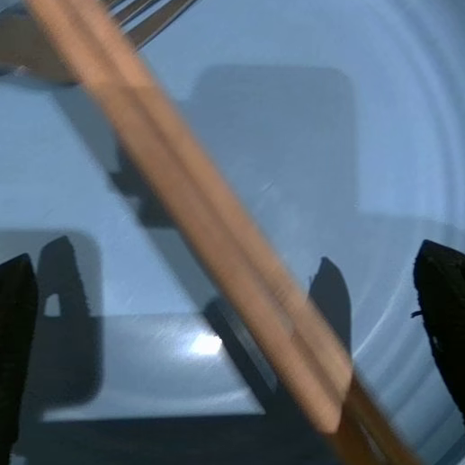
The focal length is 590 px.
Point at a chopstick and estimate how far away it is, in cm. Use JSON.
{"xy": [292, 335], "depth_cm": 12.6}
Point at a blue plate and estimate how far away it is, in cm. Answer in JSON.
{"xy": [361, 81], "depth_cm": 17.0}
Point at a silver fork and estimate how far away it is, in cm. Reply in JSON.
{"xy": [13, 51], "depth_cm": 16.0}
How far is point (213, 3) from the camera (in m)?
0.170
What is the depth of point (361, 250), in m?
0.163
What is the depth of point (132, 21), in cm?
16.5
